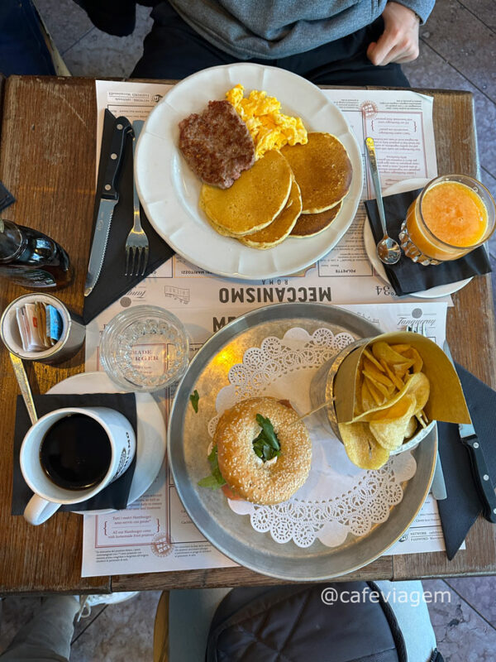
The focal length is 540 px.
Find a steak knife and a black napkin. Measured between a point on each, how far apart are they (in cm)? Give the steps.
Steak knife: at (107, 203), depth ≈ 66.1 cm
Black napkin: at (119, 234), depth ≈ 66.2 cm
Difference in the image plane ≈ 4.1 cm
Depth difference = 66.2 - 66.1 = 0.1 cm
Straight-line distance = √(difference in the image plane² + depth difference²) = √(4.1² + 0.1²) = 4.1 cm
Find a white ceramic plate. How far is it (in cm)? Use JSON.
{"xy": [184, 186], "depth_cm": 65.9}
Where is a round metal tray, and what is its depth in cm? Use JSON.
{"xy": [217, 505], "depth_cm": 61.1}
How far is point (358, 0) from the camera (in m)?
0.705
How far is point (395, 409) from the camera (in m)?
0.542
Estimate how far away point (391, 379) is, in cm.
55.3
